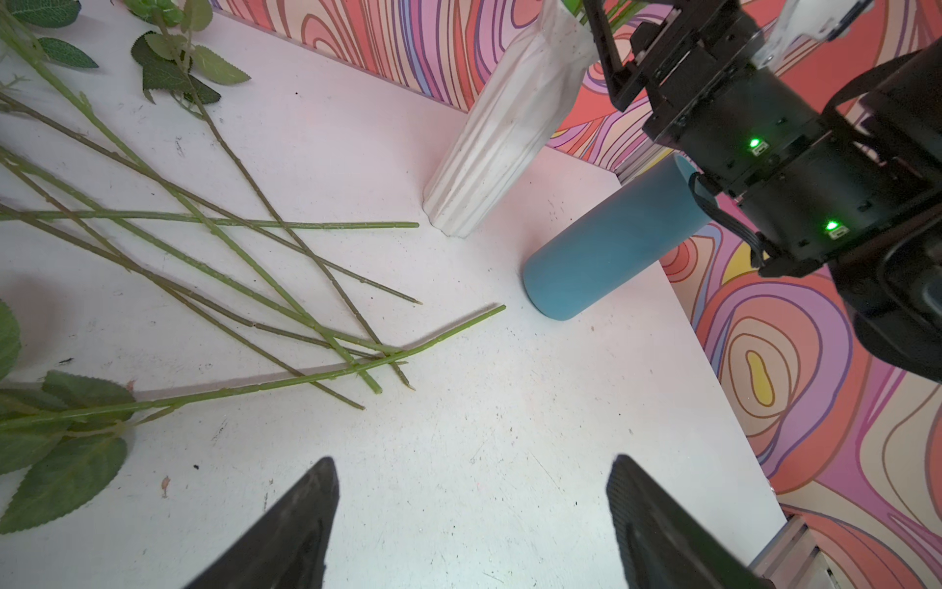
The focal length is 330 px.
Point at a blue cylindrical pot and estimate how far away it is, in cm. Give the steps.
Position in the image: (642, 222)
Edges: (531, 301), (688, 188)
Size in pixels = √((688 − 531)² + (301 − 188)²) = 193 px
True size ≈ 20.6 cm
Distance = focal length × true size ÷ size in pixels = 330 × 20.6 ÷ 193 = 35.2 cm
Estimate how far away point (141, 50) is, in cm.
30.7
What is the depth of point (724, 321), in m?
0.660
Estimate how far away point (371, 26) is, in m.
0.469
